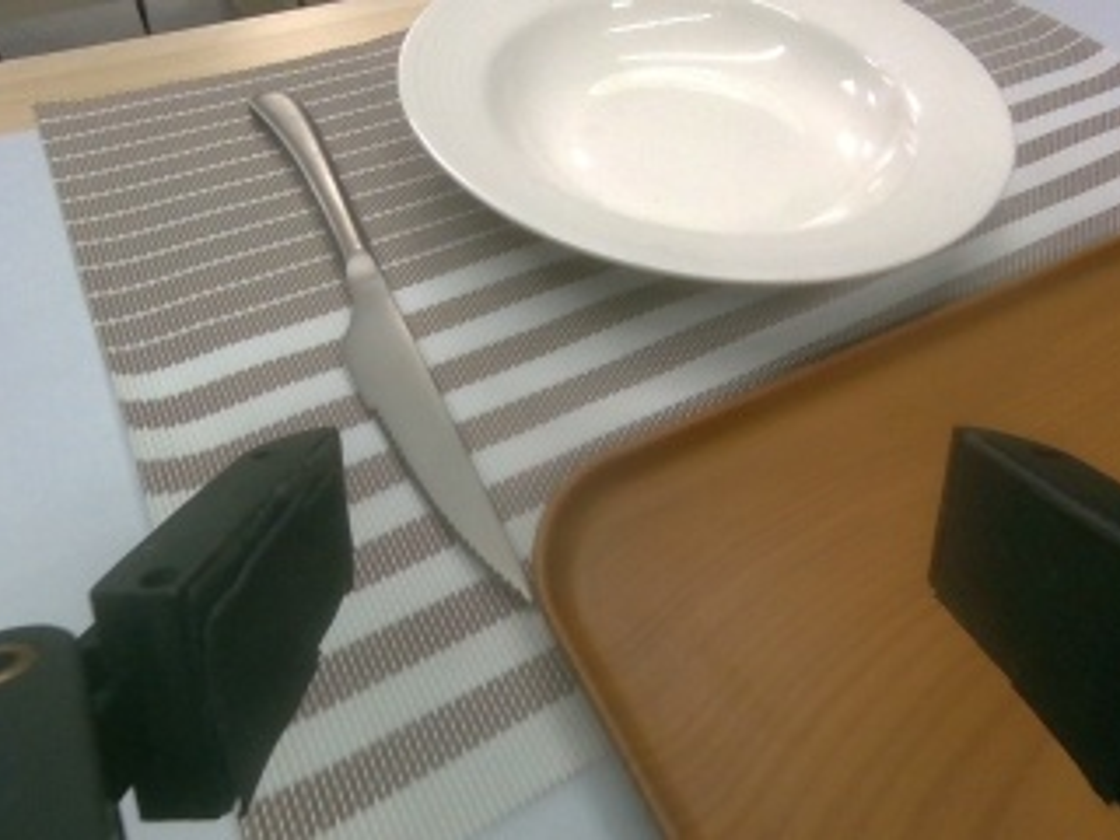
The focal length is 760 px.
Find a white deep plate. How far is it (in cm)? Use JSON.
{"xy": [750, 141], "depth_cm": 28.9}
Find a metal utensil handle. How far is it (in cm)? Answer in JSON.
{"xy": [274, 106], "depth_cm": 28.5}
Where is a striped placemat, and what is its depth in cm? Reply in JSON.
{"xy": [579, 351], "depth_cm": 22.9}
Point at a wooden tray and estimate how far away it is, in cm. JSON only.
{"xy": [810, 712], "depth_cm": 16.8}
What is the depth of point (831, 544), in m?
0.192
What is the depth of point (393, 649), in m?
0.172
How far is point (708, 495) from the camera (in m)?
0.198
